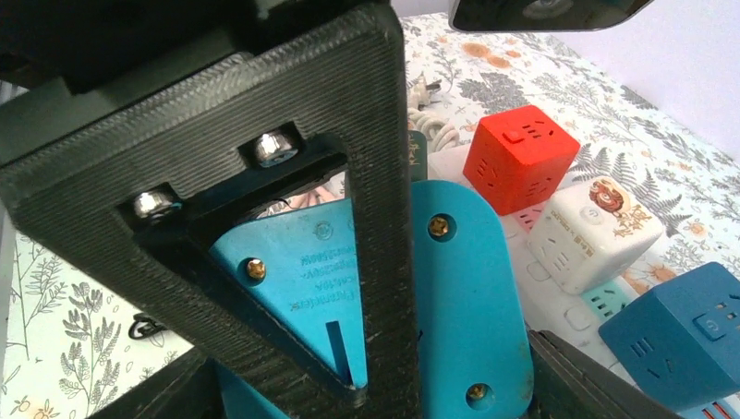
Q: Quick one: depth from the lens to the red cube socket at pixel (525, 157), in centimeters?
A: About 28.8 cm from the camera.
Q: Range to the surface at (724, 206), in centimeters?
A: Approximately 40.0 cm.
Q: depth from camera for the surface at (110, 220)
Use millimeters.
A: The camera is 59 mm from the surface at (110, 220).
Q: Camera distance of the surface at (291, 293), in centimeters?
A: 7.7 cm or so.
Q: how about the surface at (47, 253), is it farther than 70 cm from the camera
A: no
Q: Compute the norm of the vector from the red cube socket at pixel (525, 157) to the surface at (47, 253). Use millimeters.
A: I get 375 mm.
